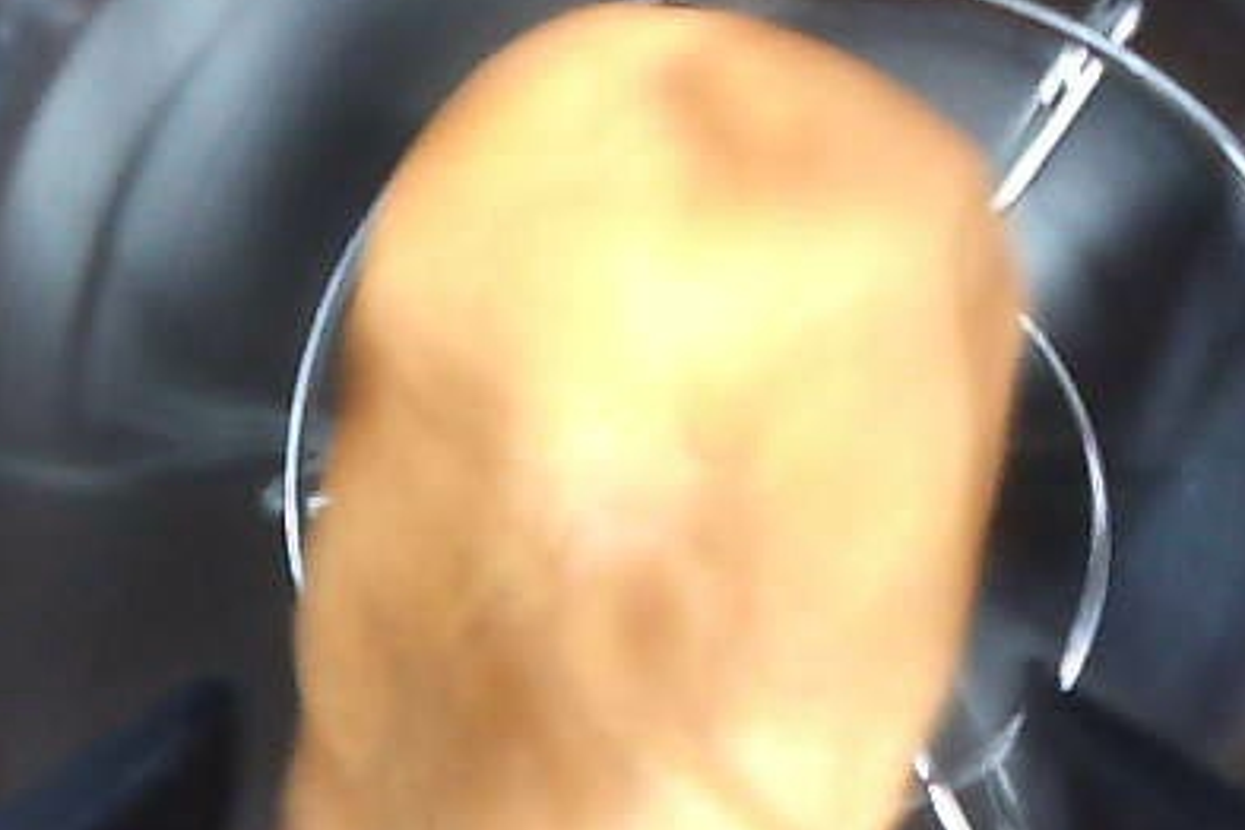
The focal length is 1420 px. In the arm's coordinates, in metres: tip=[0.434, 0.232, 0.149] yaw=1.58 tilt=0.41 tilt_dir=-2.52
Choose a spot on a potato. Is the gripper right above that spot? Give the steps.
Potato: pixel (644, 562)
Where the gripper would land: (635, 721)
Gap right in the picture ≈ 0.006 m
Gap up in the picture ≈ 0.018 m
Picture right, in the arm's axes = (cos(yaw), sin(yaw)) = (cos(1.58), sin(1.58)) = (-0.009, 1.000)
Picture up, in the arm's axes = (-sin(yaw), cos(yaw)) = (-1.000, -0.009)
Move = gap right × picture right + gap up × picture up = 0.006 × (-0.009, 1.000) + 0.018 × (-1.000, -0.009) = (-0.018, 0.006) m
Target = tip + move = (0.434, 0.232) + (-0.018, 0.006) = (0.416, 0.238) m
Distance to move = √((-0.018)² + 0.006²) = 0.019 m
Lined up (within 0.02 m)? 0.019 < 0.02, so yes
